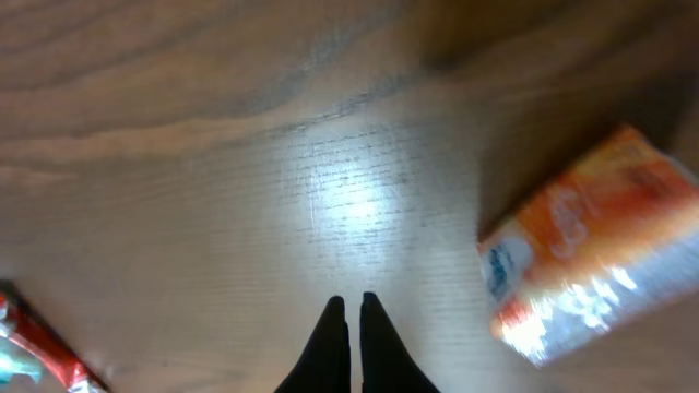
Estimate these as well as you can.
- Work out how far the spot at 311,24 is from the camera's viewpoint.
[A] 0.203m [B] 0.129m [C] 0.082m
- B
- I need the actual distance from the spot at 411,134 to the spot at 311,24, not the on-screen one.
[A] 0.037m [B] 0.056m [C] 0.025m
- B
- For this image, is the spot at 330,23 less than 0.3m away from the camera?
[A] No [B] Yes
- B
